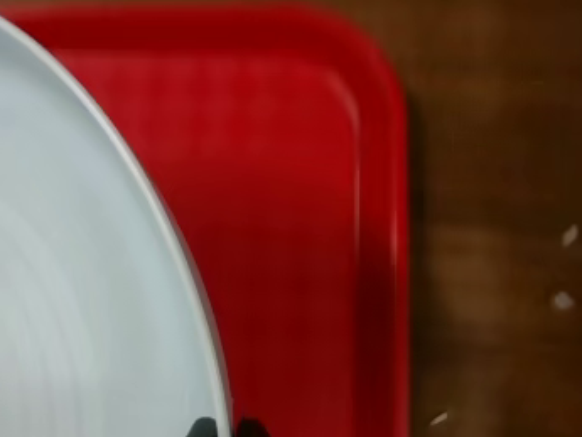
Input: what's the real distance the spot at (91, 402) to the spot at (113, 93)
Output: I'd say 13.9cm.
Input: what's the real distance the spot at (424, 110) to the spot at (496, 279)
Output: I'd say 7.1cm.
Input: what's the real distance the spot at (429, 205) to the spot at (304, 188)
Output: I'd say 4.8cm.
Input: What's the z-distance of the spot at (304, 188) from the camera?
Output: Around 21.7cm.
Input: The spot at (113, 93) is how far from the camera?
Output: About 22.2cm from the camera.
Input: Is it the spot at (496, 279) or the spot at (91, 402) that's closer to the camera?
Output: The spot at (91, 402) is the nearer one.
Input: Please tell me the depth of the spot at (424, 110) as seen from the camera.
Output: Depth: 22.7cm.
Input: Is the separation between the spot at (66, 41) and the camera under 40cm?
Output: yes
